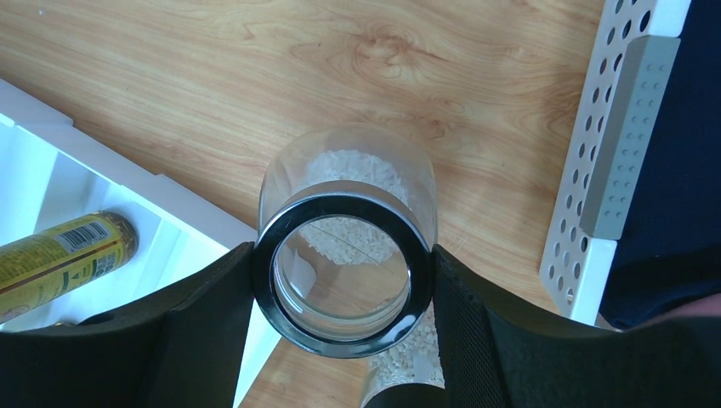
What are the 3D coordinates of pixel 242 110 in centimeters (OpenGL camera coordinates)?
(-7.7, 6.1, -24.5)

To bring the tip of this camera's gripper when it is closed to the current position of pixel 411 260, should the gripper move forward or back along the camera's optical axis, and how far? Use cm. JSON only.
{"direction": "back", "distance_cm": 1.9}

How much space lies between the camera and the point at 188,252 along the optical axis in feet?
0.899

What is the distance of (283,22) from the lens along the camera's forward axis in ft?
0.748

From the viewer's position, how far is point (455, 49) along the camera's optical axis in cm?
21.8

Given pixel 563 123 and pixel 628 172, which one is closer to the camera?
pixel 628 172

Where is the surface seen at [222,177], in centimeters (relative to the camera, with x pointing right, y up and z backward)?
(-9.6, 1.8, -25.9)

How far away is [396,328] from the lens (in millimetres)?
137

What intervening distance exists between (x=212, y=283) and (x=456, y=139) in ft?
0.586

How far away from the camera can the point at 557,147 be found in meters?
0.224

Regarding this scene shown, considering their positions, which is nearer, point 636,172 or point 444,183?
point 636,172

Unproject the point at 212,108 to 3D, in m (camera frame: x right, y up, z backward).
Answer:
(-0.098, 0.064, -0.248)

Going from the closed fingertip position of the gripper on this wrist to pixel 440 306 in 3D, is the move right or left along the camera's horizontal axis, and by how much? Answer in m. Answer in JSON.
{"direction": "right", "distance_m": 0.032}

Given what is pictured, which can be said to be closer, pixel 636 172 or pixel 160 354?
pixel 160 354

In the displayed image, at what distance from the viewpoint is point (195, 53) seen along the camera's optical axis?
0.788ft

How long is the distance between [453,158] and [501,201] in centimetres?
4.2

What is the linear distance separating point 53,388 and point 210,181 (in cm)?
22.2

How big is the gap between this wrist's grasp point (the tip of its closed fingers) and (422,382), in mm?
85

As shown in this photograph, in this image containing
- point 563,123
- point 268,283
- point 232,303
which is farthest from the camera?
point 563,123

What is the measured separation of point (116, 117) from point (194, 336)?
0.779 feet

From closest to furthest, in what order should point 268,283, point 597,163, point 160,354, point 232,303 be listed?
point 160,354 < point 232,303 < point 268,283 < point 597,163

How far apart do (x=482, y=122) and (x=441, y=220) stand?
0.068 metres

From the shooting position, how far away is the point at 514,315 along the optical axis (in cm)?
7.4

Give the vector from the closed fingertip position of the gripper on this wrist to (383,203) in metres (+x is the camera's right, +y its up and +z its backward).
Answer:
(0.015, 0.019, 0.021)

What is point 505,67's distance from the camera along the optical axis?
0.217 m

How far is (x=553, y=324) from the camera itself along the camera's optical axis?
0.067 metres

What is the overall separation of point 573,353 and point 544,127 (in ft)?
0.681
